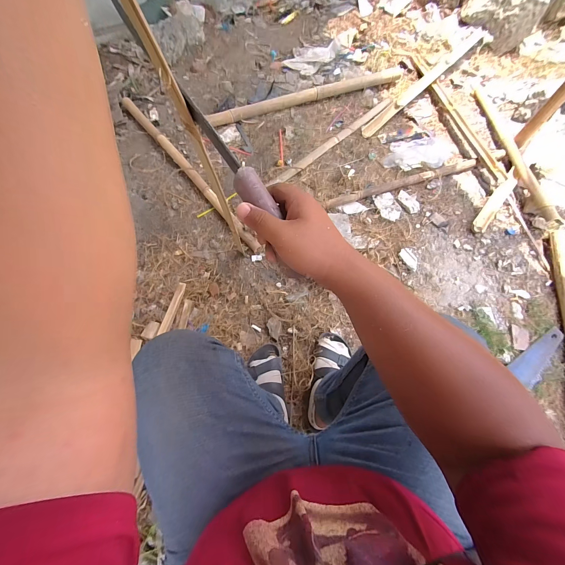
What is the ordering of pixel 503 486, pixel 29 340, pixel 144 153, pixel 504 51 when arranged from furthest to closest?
pixel 504 51, pixel 144 153, pixel 503 486, pixel 29 340

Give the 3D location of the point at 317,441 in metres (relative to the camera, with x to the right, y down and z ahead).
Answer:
(0.054, 0.247, 0.420)

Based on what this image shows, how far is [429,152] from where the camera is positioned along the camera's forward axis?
100.8cm

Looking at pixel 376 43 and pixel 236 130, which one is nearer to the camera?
pixel 236 130

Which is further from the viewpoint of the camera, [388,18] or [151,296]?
[388,18]

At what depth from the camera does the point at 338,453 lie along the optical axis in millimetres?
390

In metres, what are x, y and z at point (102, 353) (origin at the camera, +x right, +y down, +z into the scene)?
(-0.089, 0.035, 0.133)

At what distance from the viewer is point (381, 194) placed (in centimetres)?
98.3

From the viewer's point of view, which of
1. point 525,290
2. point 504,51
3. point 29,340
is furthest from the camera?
point 504,51

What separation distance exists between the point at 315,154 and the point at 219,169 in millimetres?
378

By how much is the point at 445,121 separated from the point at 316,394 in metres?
1.218

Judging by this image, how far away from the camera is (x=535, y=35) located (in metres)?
1.265

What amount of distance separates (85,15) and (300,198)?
18.7 cm

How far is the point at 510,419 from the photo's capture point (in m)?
0.214

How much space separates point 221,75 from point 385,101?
734mm

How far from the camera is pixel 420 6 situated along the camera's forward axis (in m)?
1.367

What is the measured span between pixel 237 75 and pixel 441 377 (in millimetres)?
1462

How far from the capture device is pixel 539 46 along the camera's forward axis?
1.267 metres

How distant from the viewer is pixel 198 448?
366 mm

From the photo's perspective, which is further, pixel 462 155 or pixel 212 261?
pixel 462 155

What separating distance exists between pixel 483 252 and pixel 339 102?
2.769ft

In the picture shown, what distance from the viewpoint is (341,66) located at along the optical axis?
1.248 meters

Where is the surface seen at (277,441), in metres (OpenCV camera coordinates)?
(-0.007, 0.237, 0.400)
